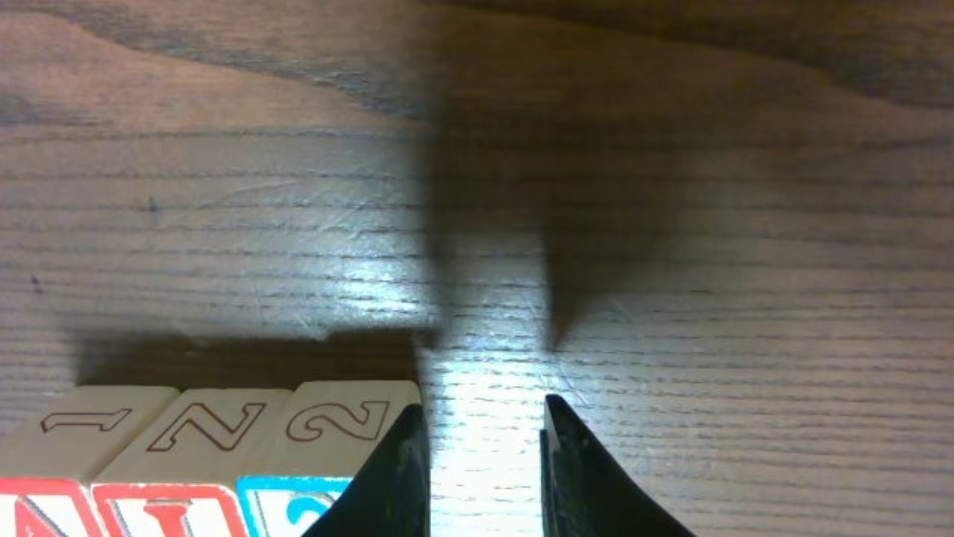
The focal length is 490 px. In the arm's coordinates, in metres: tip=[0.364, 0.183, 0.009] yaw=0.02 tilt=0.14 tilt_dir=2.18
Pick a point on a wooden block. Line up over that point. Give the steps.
Wooden block: pixel (339, 415)
Going straight down, the gripper lands at: (477, 395)
Gap right in the picture ≈ -0.028 m
Gap up in the picture ≈ 0.002 m
Picture right, in the arm's axes = (cos(yaw), sin(yaw)) = (cos(0.02), sin(0.02)) = (1.000, 0.020)
Picture up, in the arm's axes = (-sin(yaw), cos(yaw)) = (-0.020, 1.000)
Move = gap right × picture right + gap up × picture up = -0.028 × (1.000, 0.020) + 0.002 × (-0.020, 1.000) = (-0.028, 0.001) m
Target = tip + move = (0.364, 0.183) + (-0.028, 0.001) = (0.336, 0.184) m
Length of the move = √((-0.028)² + 0.001²) = 0.028 m
Already lined up (within 0.02 m)? 0.028 ≥ 0.02, so no
